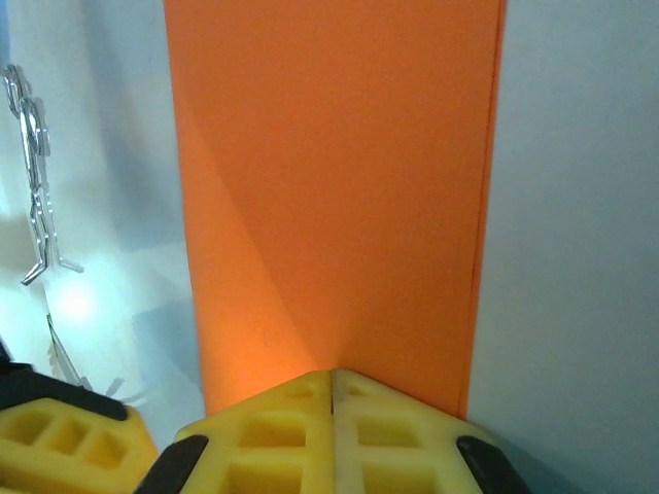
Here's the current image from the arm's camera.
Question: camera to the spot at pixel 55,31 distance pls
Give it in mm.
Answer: I'd say 225 mm.

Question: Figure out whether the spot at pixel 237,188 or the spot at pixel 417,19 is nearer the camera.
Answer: Going with the spot at pixel 417,19.

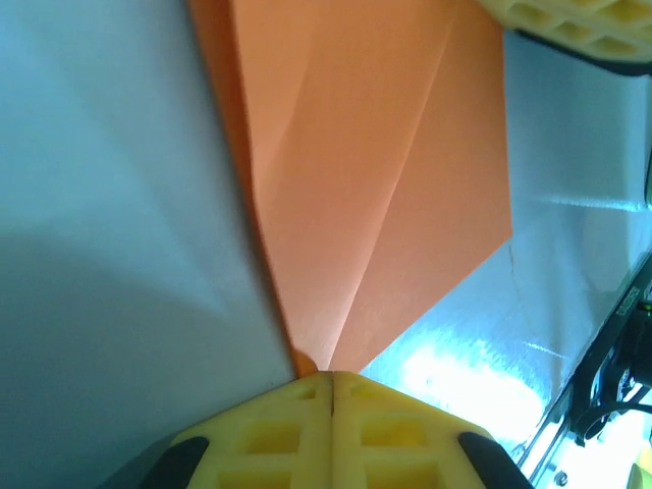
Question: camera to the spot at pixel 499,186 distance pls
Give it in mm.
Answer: I'd say 137 mm.

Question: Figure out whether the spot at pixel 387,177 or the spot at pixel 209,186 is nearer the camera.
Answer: Going with the spot at pixel 209,186.

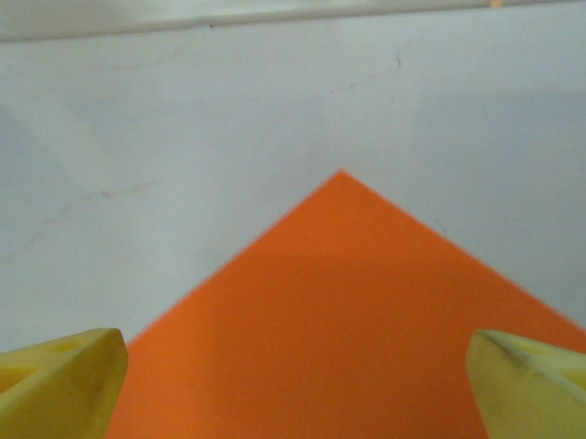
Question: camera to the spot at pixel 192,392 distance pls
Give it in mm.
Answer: I'd say 172 mm.

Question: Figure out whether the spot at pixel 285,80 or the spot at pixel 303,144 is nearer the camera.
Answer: Going with the spot at pixel 303,144.

